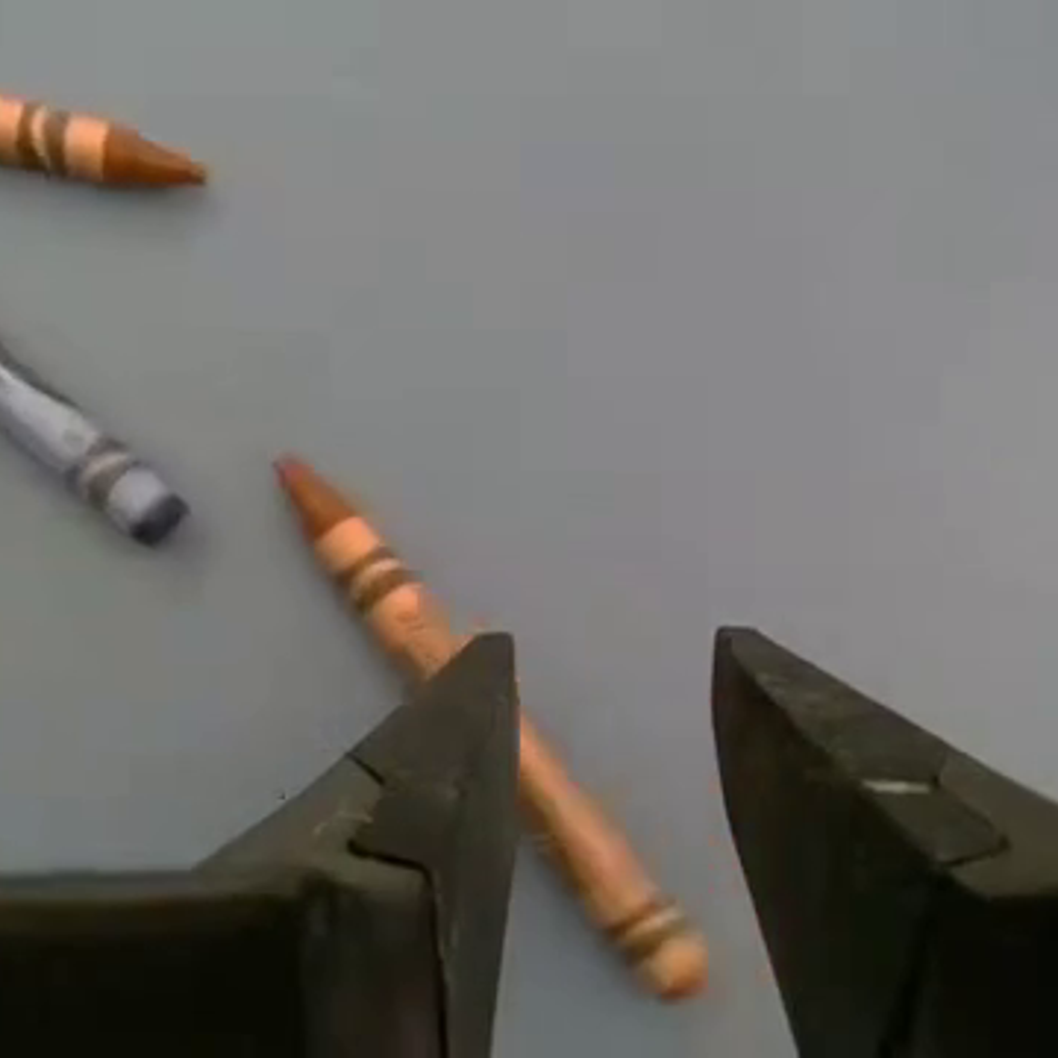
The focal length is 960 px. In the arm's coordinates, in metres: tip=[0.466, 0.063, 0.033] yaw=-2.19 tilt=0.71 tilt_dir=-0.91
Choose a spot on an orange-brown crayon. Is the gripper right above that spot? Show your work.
Orange-brown crayon: at (633, 912)
Where the gripper would land: (541, 724)
Error right in the picture ≈ 0.013 m
Error up in the picture ≈ -0.025 m
Picture right, in the arm's axes = (cos(yaw), sin(yaw)) = (cos(-2.19), sin(-2.19)) = (-0.580, -0.814)
Picture up, in the arm's axes = (-sin(yaw), cos(yaw)) = (0.814, -0.580)
Move = error right × picture right + error up × picture up = 0.013 × (-0.580, -0.814) + (-0.025) × (0.814, -0.580) = (-0.028, 0.004) m
New position = tip + move = (0.466, 0.063) + (-0.028, 0.004) = (0.438, 0.067) m
Length of the move = √((-0.028)² + 0.004²) = 0.028 m
Lined up (within 0.02 m)? 0.028 ≥ 0.02, so no
